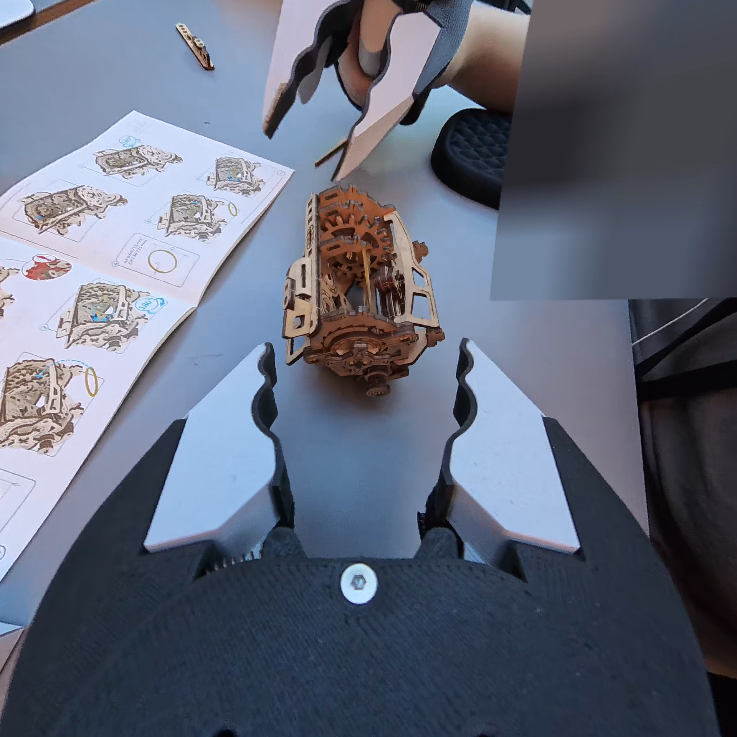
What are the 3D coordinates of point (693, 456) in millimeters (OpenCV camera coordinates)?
(204, 56, 194)

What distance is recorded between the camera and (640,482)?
0.629 feet

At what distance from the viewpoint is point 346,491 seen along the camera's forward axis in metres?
0.164

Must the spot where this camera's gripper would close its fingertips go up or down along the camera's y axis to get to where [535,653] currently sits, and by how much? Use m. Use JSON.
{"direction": "down", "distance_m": 0.054}

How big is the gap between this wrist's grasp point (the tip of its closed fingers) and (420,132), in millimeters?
282

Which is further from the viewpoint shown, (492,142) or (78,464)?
(492,142)

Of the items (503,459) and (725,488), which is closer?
(503,459)

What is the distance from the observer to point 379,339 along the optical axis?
136mm

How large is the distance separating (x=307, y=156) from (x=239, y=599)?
0.317 metres

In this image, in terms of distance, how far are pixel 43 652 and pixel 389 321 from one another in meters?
0.120

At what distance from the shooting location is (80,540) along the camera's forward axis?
0.198ft

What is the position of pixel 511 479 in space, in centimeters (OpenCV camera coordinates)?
(3.3, 2.5, 7.1)

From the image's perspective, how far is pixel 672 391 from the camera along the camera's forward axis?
209mm

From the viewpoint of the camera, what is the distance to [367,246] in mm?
157

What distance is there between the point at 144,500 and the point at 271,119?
20.2cm

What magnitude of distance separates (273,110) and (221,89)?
187mm

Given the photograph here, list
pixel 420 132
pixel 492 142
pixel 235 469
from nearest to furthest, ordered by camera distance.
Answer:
pixel 235 469
pixel 492 142
pixel 420 132

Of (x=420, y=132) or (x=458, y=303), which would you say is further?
(x=420, y=132)

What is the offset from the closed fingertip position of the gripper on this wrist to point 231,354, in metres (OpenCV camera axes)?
(-0.082, 0.006, 0.033)

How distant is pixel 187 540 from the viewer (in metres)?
0.060

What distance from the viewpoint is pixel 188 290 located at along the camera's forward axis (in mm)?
195

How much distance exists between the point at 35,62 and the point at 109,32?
81mm

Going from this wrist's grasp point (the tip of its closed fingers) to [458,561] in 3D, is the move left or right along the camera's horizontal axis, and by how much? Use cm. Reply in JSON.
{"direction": "right", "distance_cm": 1.7}

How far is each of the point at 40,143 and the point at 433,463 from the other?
0.360 m

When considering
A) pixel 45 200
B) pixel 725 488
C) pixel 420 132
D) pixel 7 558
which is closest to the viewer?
pixel 7 558

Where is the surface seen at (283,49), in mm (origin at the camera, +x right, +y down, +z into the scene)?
(-46, -174, 168)

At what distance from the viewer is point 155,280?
7.69 inches
